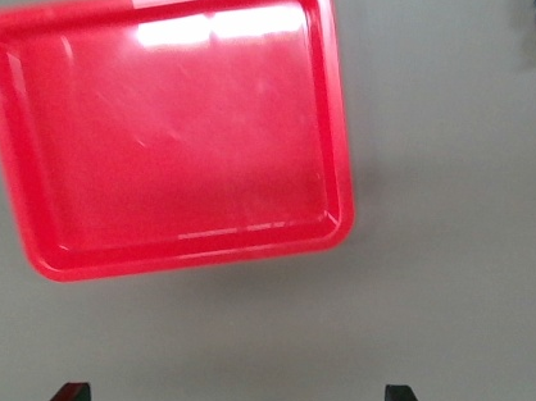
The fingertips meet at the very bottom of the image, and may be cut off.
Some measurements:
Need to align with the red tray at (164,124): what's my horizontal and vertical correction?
3.8 inches left, 4.6 inches up.
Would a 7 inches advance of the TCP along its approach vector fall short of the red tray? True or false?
True.
